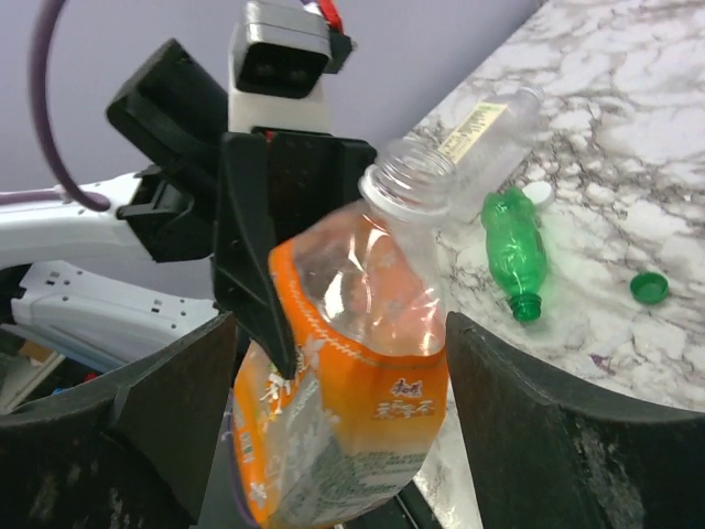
1. remaining end effector advance to the green bottle at [518, 259]?
The green bottle at [518, 259]: 212 millimetres.
2. Does the end effector have to travel left to line up with the green bottle at [518, 259]? Reply YES or NO.
NO
